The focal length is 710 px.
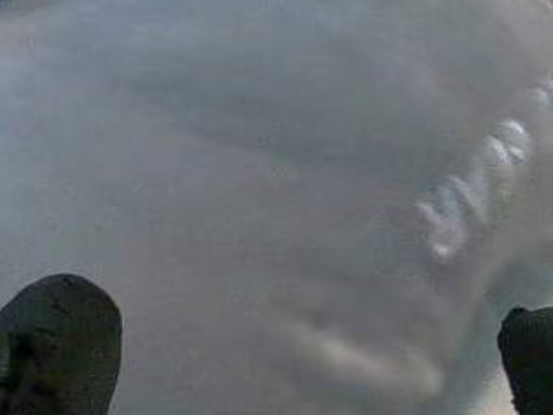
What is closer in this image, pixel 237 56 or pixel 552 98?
pixel 237 56

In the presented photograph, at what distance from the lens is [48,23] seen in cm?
20.3

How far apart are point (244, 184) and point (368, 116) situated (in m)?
0.05

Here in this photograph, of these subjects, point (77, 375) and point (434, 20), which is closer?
point (77, 375)

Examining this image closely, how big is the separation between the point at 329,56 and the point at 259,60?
0.02 m

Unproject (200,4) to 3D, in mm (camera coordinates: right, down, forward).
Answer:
(-23, -59, 211)

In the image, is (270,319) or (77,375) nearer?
(77,375)

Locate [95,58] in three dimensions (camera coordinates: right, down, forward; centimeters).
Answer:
(-5.0, -4.1, 19.8)

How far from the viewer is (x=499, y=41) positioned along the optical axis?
0.844 feet

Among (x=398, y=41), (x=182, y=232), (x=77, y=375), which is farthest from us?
(x=398, y=41)

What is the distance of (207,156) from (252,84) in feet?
0.09

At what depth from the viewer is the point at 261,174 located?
19.8cm

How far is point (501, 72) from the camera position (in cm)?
25.5

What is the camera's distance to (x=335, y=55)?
218 millimetres

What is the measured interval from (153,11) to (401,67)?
79 mm

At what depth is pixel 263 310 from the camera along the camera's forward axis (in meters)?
0.19

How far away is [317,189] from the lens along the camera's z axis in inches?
8.02

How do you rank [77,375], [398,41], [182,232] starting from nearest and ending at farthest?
[77,375] < [182,232] < [398,41]

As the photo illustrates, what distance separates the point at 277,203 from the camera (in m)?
0.20

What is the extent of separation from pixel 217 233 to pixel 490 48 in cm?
12.9

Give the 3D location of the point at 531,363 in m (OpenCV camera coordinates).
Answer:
(0.034, 0.021, 0.094)

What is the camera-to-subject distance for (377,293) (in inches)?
8.15

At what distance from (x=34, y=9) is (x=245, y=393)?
4.90 inches
